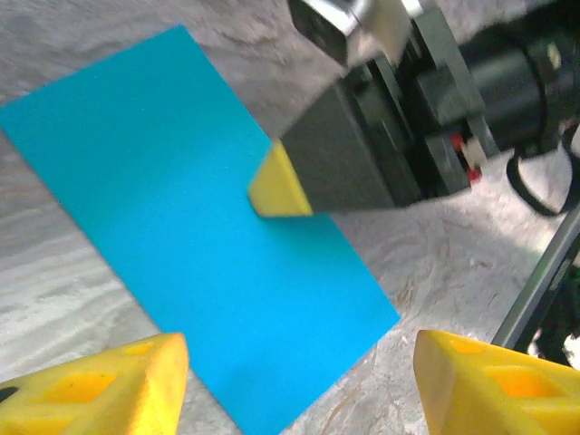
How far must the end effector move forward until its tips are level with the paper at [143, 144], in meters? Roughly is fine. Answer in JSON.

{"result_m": 0.10}

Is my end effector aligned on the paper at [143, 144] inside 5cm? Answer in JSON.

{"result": false}

